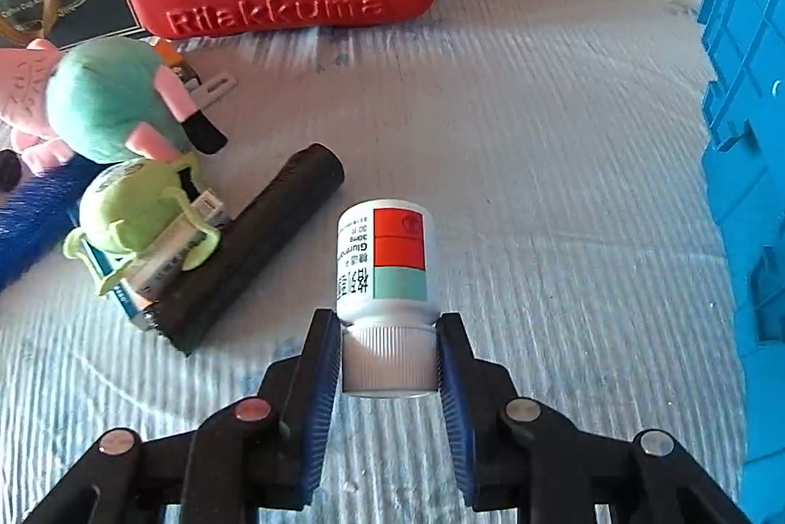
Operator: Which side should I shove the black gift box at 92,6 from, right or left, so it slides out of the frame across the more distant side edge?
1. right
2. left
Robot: 2
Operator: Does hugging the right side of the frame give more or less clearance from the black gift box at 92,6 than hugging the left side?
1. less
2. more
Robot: 2
